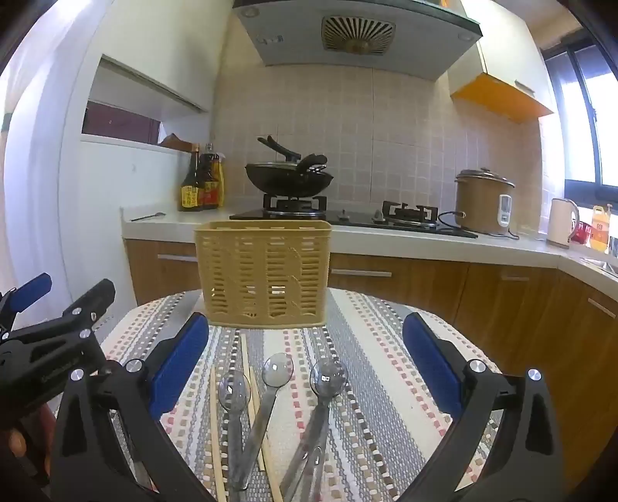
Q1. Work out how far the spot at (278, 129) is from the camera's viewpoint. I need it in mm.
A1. 1018 mm

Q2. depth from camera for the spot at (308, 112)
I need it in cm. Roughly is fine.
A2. 99 cm

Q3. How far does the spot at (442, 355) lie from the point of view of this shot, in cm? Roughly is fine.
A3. 7 cm

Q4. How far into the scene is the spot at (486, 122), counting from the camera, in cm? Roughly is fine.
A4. 89 cm

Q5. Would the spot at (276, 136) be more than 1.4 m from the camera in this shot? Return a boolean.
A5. false

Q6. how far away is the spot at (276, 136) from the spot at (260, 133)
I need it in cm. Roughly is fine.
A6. 8 cm

